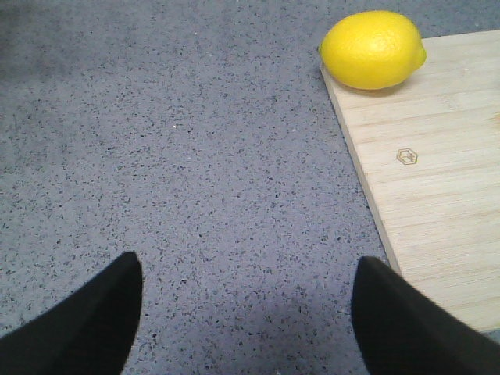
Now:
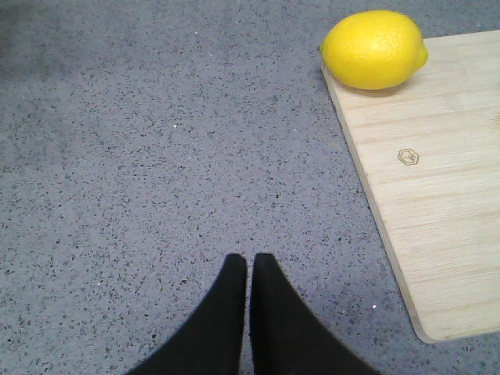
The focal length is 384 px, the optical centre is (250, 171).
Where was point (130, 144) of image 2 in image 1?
[130, 144]
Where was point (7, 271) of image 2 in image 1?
[8, 271]
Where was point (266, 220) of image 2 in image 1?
[266, 220]
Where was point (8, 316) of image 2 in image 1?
[9, 316]
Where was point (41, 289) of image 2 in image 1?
[42, 289]
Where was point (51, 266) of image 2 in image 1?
[52, 266]
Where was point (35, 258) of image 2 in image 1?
[36, 259]
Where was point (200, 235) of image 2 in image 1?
[200, 235]
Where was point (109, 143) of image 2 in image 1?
[109, 143]
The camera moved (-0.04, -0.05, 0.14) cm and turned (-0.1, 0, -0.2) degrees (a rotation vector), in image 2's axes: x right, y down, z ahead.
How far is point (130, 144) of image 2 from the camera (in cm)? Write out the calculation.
Same point in image 1: (130, 144)
Lens distortion: small
With the camera's turn undone = (130, 144) rotated by (0.1, 0, 0.2) degrees = (130, 143)
Disparity in y = 143 - 144 = -1 px, too small to triangulate
Depth ~ 36.1 cm
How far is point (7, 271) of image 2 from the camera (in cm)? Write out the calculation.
Same point in image 1: (8, 271)
Lens distortion: small
With the camera's turn undone = (8, 271) rotated by (0.1, 0, 0.2) degrees = (8, 269)
Disparity in y = 269 - 271 = -2 px, too small to triangulate
Depth ~ 30.0 cm
